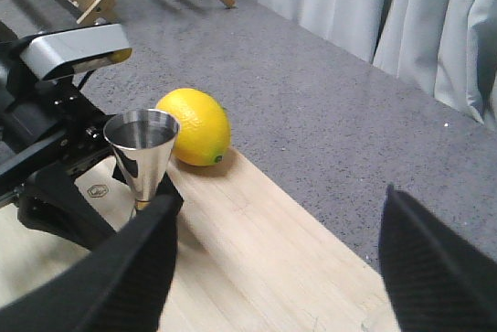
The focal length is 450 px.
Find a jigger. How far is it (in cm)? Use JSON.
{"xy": [141, 135], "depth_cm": 30.6}
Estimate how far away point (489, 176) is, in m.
0.51
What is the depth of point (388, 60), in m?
0.71
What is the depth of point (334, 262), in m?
0.36
